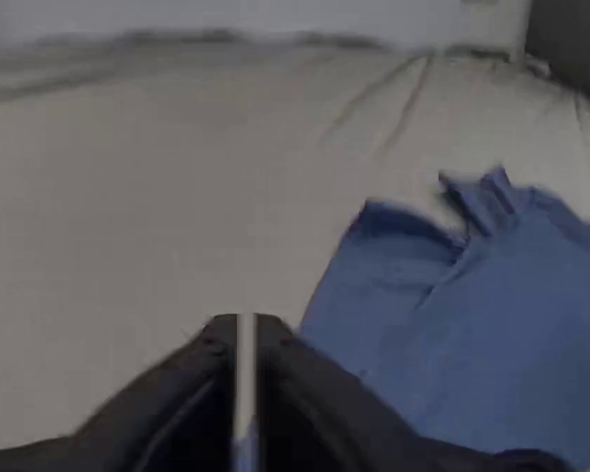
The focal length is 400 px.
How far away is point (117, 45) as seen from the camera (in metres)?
1.011

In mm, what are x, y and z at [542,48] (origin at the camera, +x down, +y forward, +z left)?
(-643, 1213, -968)

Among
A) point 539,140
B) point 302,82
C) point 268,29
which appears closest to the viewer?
point 539,140

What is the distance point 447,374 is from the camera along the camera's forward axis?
320 millimetres

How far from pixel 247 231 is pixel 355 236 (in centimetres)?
12.1

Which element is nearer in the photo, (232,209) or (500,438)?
(500,438)

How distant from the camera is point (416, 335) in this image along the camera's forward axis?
1.149 feet

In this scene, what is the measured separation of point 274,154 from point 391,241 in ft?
0.751

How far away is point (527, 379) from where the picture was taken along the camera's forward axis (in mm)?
314

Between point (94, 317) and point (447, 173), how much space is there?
1.675ft

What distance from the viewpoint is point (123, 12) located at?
41.79 inches

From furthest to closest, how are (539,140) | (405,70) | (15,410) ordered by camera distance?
(405,70) → (539,140) → (15,410)

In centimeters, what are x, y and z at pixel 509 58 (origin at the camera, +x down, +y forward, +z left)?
(-63.6, 130.4, -86.0)

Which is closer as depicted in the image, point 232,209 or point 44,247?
point 44,247

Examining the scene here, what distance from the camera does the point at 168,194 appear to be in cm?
47.6

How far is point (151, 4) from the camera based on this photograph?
106.1 centimetres

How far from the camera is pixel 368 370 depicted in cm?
32.0

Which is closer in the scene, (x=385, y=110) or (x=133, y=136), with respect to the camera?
(x=133, y=136)

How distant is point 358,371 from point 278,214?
8.58 inches

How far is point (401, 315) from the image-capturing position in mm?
368

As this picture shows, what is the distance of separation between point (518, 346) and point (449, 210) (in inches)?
8.50

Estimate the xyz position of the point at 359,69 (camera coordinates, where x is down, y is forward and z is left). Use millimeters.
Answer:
(-425, 964, -177)

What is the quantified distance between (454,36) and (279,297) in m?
1.352
